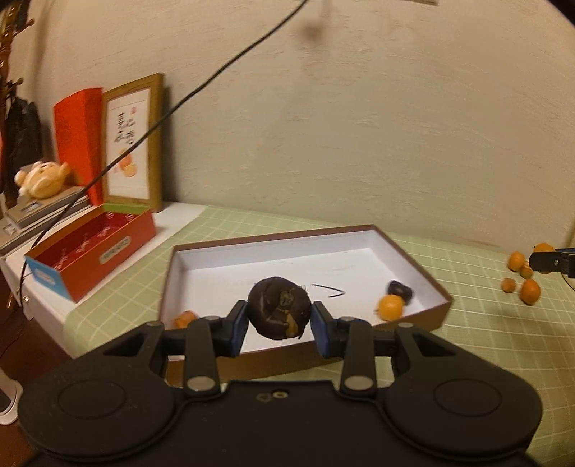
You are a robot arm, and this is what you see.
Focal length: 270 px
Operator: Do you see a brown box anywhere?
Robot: yes
